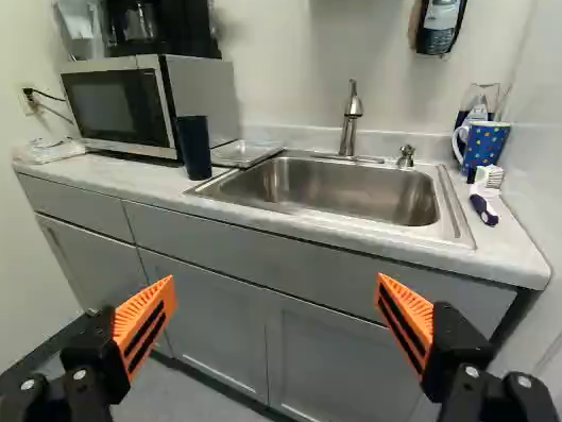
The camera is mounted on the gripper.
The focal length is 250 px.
Measured from the camera, the spot at 271,146 is 1015 millimeters away.
The photo places the spot at 231,252 at a depth of 571 millimeters.
When the spot at 371,391 and the spot at 182,113 are compared by camera distance, the farther is the spot at 182,113.
Of the spot at 90,299 and the spot at 389,21, the one farther from the camera is the spot at 90,299.
The segment joining the spot at 271,146 and the spot at 90,299 has a length of 985 millimeters.
